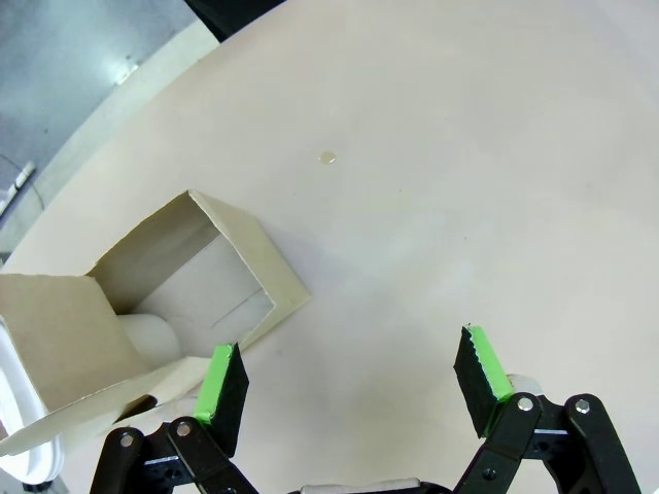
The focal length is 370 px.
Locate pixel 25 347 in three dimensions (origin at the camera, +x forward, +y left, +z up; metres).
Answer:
(0.121, 0.133, -0.042)

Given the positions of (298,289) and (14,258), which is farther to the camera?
(14,258)

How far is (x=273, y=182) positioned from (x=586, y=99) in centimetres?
28.5

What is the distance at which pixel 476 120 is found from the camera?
0.884 feet

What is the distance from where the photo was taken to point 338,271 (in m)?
0.276

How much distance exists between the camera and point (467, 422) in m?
0.246

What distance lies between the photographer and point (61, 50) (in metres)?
1.594

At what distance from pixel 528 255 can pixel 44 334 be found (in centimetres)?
30.8

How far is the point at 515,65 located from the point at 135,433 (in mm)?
354

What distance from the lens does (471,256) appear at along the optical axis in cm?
26.0

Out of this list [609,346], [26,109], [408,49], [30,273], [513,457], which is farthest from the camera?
[26,109]

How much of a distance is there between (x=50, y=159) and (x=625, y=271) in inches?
83.52

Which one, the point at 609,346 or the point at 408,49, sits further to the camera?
the point at 408,49

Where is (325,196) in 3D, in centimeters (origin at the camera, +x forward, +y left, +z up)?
(28.4, 0.3, 4.3)

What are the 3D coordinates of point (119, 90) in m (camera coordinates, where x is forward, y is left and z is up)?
(1.439, 0.979, 0.760)

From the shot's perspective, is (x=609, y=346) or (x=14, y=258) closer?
(x=609, y=346)

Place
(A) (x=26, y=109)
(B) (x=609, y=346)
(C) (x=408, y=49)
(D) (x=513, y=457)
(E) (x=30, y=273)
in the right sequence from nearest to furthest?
1. (D) (x=513, y=457)
2. (B) (x=609, y=346)
3. (C) (x=408, y=49)
4. (E) (x=30, y=273)
5. (A) (x=26, y=109)

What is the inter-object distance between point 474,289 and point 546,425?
0.587ft

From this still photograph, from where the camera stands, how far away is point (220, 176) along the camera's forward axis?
0.990ft

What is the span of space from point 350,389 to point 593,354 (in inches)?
7.67

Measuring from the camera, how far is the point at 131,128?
1.074 ft

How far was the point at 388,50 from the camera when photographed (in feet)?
0.949

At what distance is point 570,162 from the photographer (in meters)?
0.252
